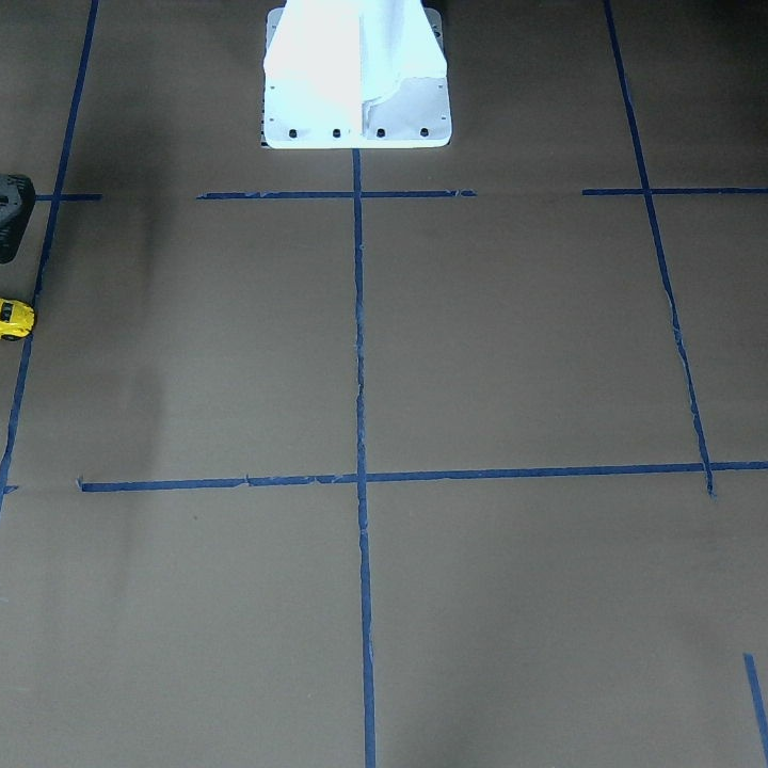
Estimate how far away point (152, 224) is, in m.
0.963
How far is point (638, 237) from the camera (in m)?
0.984
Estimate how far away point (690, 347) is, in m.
0.924
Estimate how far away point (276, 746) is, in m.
0.720
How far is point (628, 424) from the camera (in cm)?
87.9
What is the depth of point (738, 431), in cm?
87.9
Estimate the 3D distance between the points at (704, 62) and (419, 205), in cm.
52.0
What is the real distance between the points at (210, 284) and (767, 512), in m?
0.717
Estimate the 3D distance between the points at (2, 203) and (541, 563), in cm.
63.9
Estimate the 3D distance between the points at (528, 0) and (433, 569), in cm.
89.3
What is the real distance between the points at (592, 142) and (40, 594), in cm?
90.7
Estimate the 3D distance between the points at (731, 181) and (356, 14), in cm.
55.5
